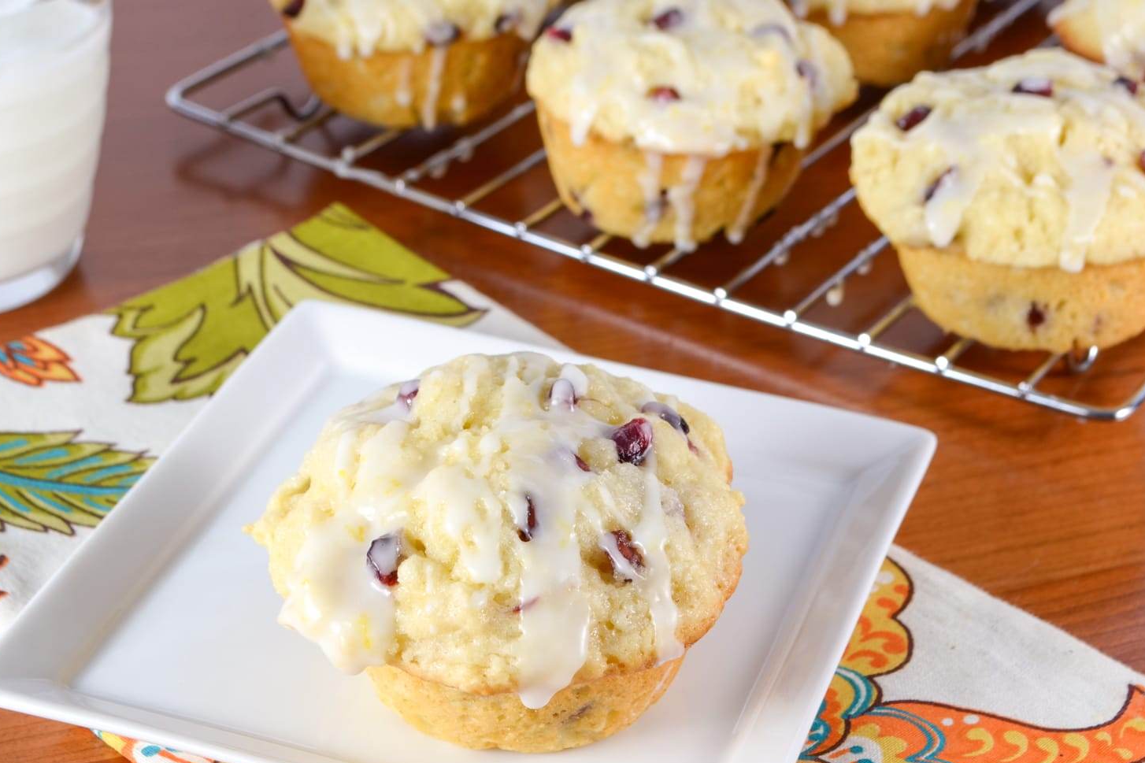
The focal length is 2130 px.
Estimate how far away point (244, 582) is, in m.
0.413
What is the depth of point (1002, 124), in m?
0.464
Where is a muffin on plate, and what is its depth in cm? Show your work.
Pixel: (509, 550)
Edges: (270, 557), (746, 538)
Span in the image = sqrt((746 - 270)^2 + (557 - 538)^2) = 476 px
Actual span ≈ 8.2 cm
Depth = focal length * actual span / span in the image = 2130 * 8.2 / 476 = 36.7 cm
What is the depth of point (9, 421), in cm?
47.1
